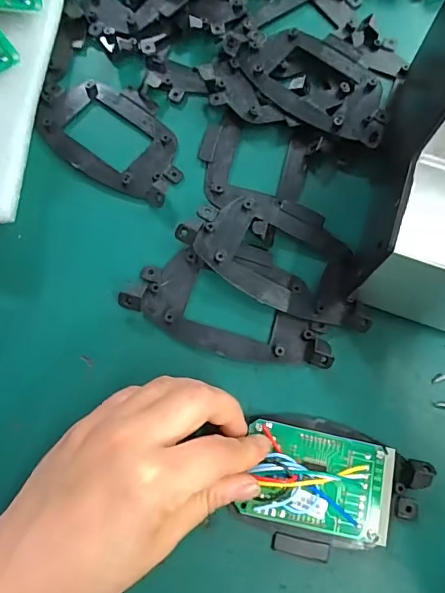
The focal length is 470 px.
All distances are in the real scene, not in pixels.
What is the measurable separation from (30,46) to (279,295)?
230 mm

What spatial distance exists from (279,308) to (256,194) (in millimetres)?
79

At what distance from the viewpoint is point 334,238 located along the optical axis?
30.0 centimetres

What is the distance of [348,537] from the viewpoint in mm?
247

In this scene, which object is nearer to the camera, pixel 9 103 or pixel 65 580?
pixel 65 580

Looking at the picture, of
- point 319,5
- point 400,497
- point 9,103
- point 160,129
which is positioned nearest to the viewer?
point 400,497

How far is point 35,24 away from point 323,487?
1.123 ft

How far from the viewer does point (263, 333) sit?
28.3 centimetres

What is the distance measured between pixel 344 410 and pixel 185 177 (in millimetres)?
179

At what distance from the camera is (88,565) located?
196 millimetres

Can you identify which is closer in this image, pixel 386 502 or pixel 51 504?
pixel 51 504

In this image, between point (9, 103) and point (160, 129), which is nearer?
point (9, 103)

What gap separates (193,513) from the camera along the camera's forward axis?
8.85 inches

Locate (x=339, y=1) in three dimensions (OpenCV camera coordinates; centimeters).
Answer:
(9.0, -22.8, 36.1)

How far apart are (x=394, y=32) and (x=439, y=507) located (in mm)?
330

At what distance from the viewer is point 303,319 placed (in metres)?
0.285

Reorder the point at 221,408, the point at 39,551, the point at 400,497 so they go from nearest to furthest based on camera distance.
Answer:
the point at 39,551, the point at 221,408, the point at 400,497

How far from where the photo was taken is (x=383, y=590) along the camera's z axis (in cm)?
24.7

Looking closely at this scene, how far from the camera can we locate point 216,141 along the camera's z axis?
1.056ft

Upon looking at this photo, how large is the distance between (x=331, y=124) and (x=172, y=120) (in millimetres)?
109

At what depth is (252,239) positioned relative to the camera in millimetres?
294

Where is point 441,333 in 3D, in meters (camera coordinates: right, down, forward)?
(0.134, 0.022, 0.288)

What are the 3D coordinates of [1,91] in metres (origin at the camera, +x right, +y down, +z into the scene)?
(-0.138, -0.128, 0.293)
